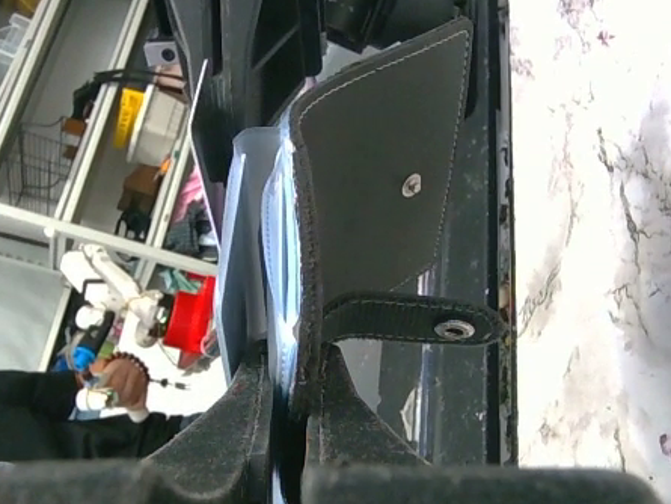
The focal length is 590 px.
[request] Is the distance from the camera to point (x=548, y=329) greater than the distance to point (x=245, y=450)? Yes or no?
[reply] yes
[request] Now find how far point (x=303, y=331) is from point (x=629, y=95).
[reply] approximately 25.3 centimeters
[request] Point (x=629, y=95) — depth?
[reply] approximately 29.0 centimeters
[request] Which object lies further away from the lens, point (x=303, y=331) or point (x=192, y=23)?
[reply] point (x=192, y=23)
